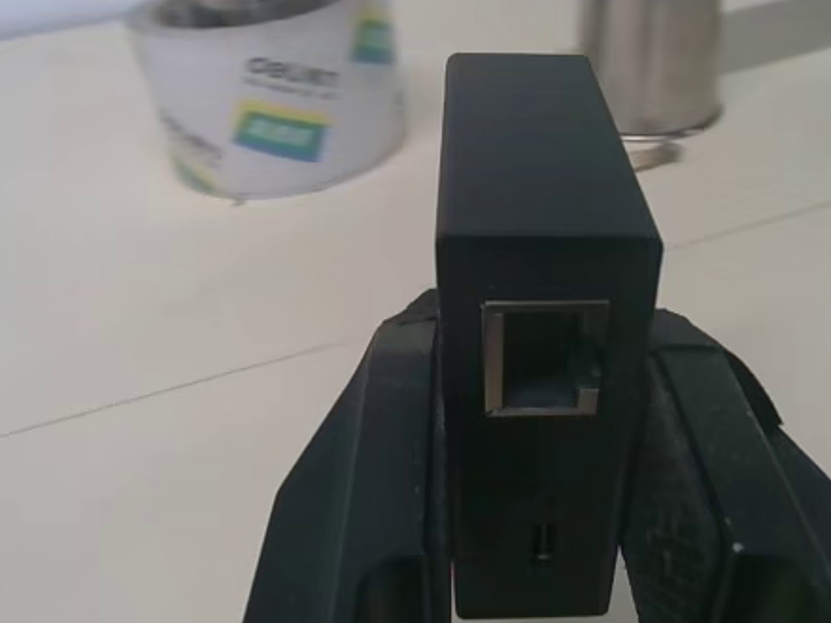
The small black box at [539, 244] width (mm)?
20 millimeters.
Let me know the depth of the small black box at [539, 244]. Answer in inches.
2.6 inches.
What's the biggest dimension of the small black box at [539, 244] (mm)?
72 millimeters.
